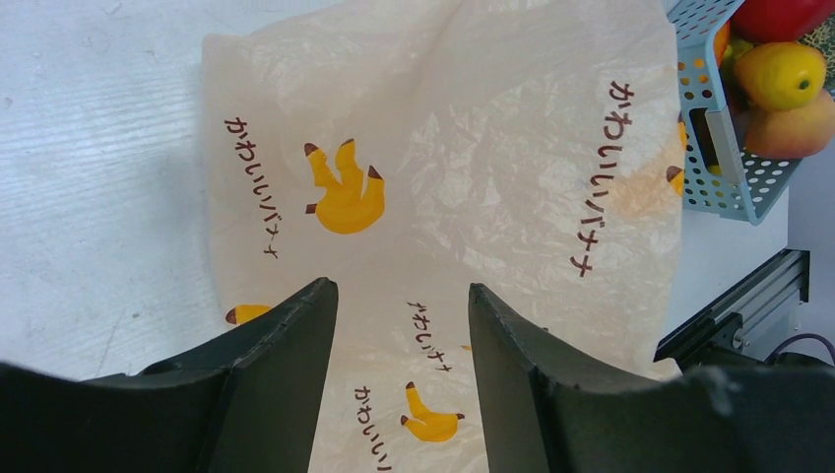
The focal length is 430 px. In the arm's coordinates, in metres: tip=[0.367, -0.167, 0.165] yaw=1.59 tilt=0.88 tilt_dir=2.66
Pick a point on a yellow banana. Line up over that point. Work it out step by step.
Yellow banana: at (349, 209)
Going straight down, the gripper lands at: (326, 254)
Offset right in the image ≈ 0.006 m
Offset up in the image ≈ 0.024 m
Image right, in the arm's axes = (cos(yaw), sin(yaw)) = (cos(1.59), sin(1.59)) = (-0.019, 1.000)
Image up, in the arm's axes = (-sin(yaw), cos(yaw)) = (-1.000, -0.019)
Move = offset right × image right + offset up × image up = 0.006 × (-0.019, 1.000) + 0.024 × (-1.000, -0.019) = (-0.024, 0.006) m
Target = tip + move = (0.367, -0.167) + (-0.024, 0.006) = (0.343, -0.161) m
Length of the move = √((-0.024)² + 0.006²) = 0.025 m
Lined up before the move (within 0.02 m)? 0.025 ≥ 0.02, so no
